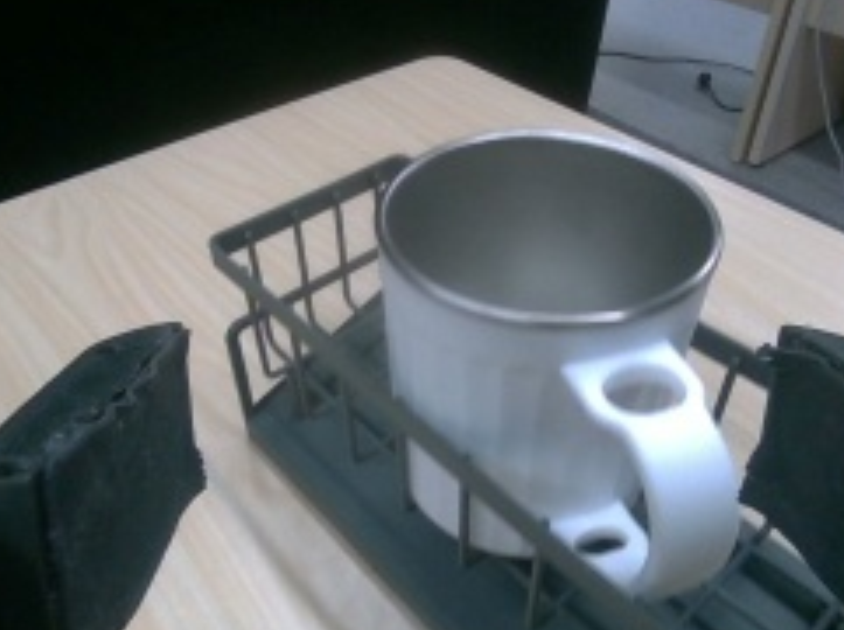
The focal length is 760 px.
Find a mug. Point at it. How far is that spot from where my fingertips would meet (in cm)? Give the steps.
Where the fingertips would meet: pixel (464, 369), depth ≈ 11.2 cm
Mug: pixel (548, 236), depth ≈ 24.1 cm
Ahead = object depth - fingertip depth = 24.1 - 11.2 = 12.9 cm
Right of the fingertips ≈ 3.7 cm
Down from the fingertips ≈ -3.3 cm
Total distance = sqrt(ahead^2 + right^2 + down^2) = sqrt(12.9^2 + 3.7^2 + (-3.3)^2) = 13.8 cm
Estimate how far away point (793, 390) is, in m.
0.09
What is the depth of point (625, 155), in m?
0.22
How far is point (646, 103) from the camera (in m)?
1.98
